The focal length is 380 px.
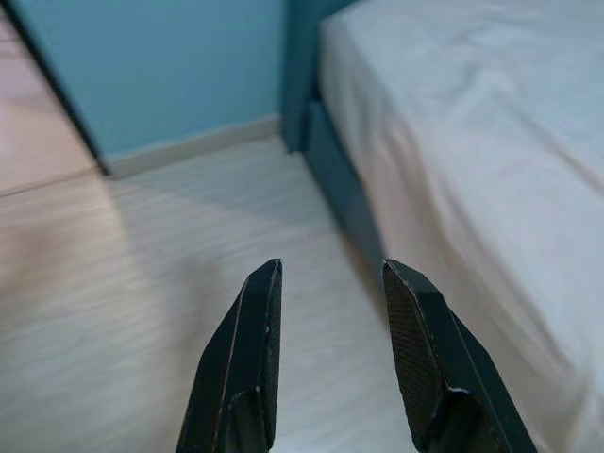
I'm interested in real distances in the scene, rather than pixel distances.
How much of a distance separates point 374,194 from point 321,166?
327 mm

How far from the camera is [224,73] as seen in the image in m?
0.817

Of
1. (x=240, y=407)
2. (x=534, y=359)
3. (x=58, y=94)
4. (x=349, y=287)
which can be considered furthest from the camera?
(x=349, y=287)

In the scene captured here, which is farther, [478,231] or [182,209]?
[182,209]

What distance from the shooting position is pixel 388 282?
0.104m

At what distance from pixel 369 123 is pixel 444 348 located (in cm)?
51.4

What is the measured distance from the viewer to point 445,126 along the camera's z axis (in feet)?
1.830

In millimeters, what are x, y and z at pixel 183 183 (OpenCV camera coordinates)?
(-295, -96, 954)

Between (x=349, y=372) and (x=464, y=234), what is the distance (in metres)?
0.455

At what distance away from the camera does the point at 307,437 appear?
2.446 feet

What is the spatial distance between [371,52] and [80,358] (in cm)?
83.8

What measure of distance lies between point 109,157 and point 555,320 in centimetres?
86.8

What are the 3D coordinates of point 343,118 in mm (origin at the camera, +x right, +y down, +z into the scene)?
(71, -173, 637)

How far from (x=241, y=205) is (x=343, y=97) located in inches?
16.14

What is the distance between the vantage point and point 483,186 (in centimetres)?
51.2

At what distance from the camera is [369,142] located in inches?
21.66

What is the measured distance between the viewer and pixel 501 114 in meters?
0.579

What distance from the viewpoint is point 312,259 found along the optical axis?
877 mm

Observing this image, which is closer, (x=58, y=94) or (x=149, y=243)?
(x=58, y=94)

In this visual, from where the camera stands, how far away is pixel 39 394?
800 millimetres

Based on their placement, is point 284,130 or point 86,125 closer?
point 86,125

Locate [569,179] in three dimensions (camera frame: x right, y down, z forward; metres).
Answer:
(0.375, -0.059, 0.530)

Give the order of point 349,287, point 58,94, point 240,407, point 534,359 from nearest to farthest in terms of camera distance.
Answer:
1. point 240,407
2. point 534,359
3. point 58,94
4. point 349,287
